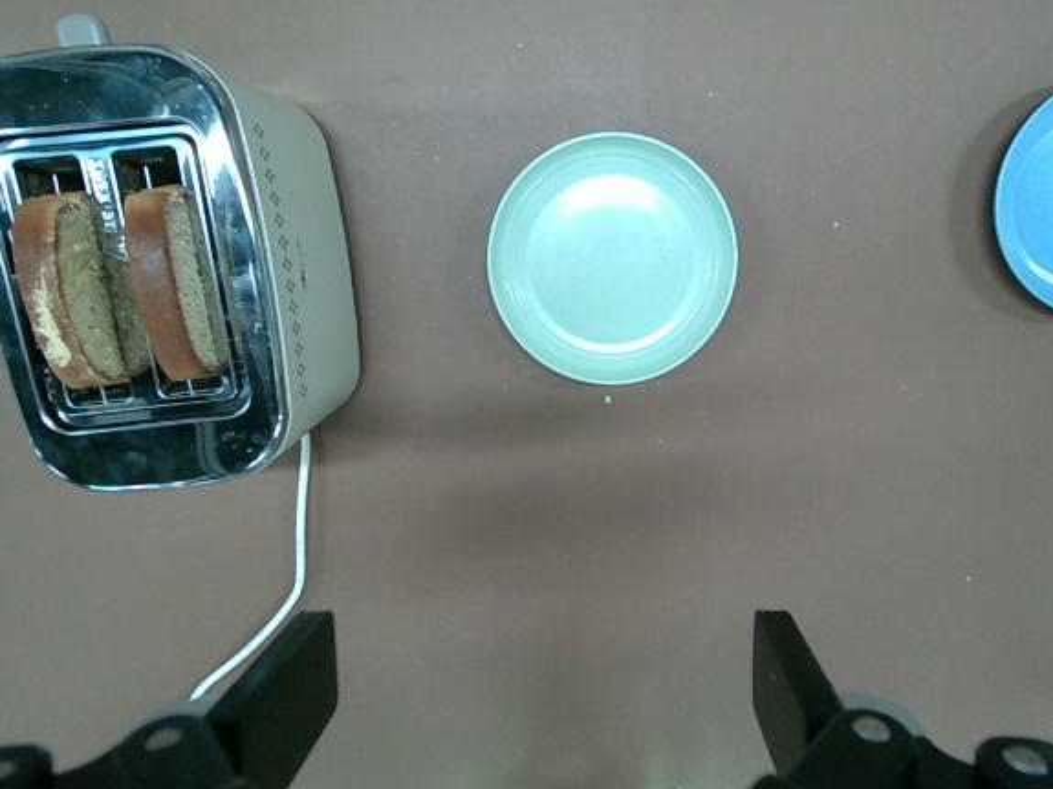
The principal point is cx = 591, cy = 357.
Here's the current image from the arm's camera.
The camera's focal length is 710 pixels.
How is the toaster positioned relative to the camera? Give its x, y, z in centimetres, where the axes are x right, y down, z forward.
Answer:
(-18.6, -5.2, 45.6)
